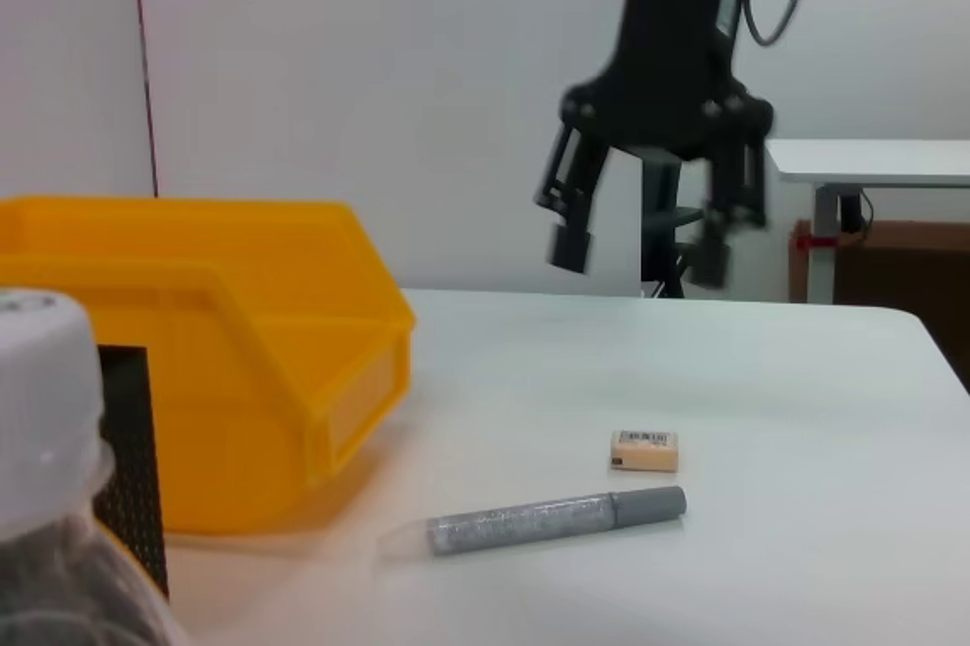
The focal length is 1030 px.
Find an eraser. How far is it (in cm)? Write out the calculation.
Pixel: (635, 450)
Edges: (610, 449), (676, 452)
Span in the image = √((676 − 610)² + (452 − 449)²) = 66 px
Real span ≈ 3.1 cm
Depth = focal length × real span ÷ span in the image = 1030 × 3.1 ÷ 66 = 48.4 cm
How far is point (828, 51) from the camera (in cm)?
264.5
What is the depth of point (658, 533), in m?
0.431
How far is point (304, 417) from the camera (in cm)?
39.7
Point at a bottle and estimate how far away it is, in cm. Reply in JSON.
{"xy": [73, 587], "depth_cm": 10.8}
